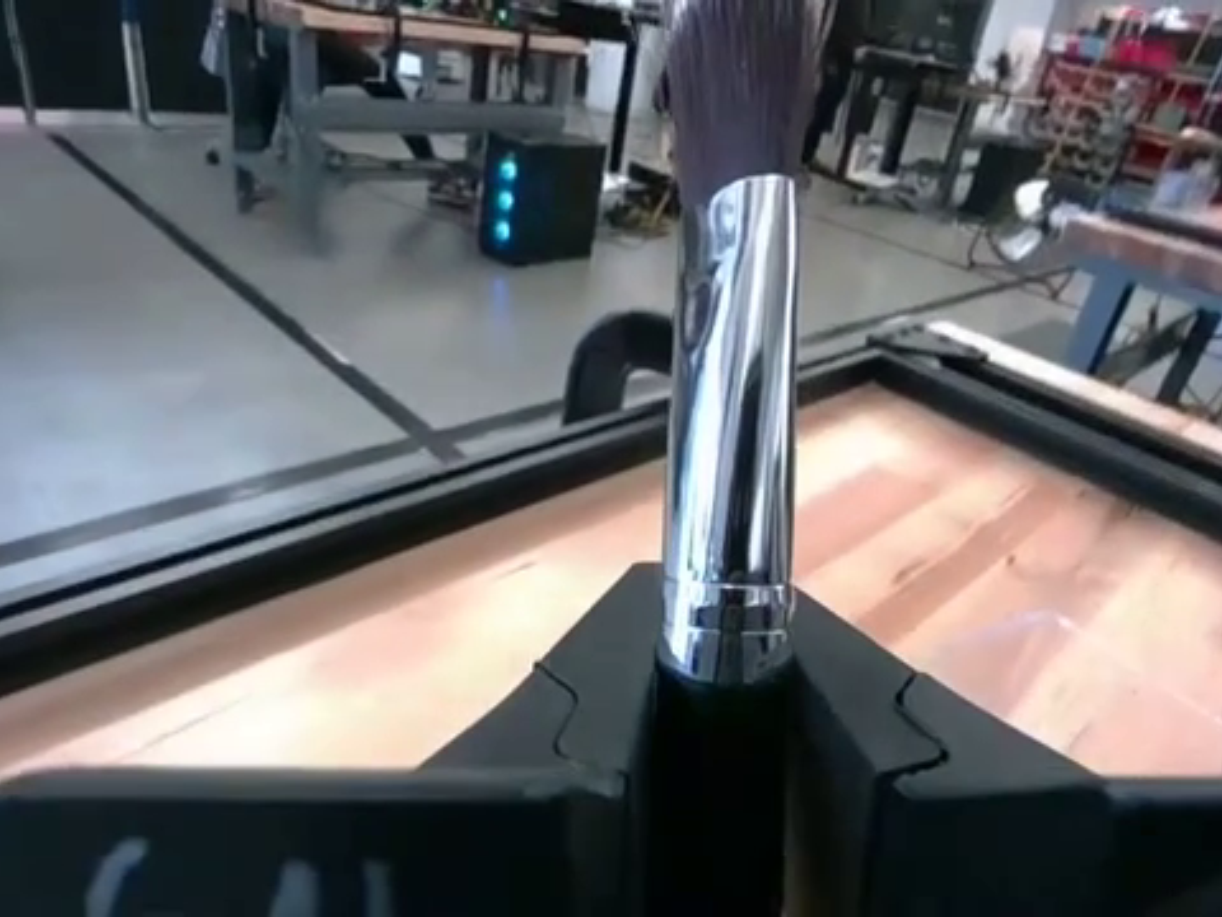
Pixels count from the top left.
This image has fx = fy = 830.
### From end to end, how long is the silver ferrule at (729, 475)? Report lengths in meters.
About 0.044 meters, I think.

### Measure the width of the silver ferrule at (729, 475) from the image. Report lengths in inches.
Looks like 0.4 inches.

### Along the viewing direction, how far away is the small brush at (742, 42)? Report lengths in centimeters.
Around 7.2 centimeters.

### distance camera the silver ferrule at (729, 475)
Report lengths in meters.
About 0.071 meters.

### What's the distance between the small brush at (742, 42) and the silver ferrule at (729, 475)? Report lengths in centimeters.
They're about 3.8 centimeters apart.

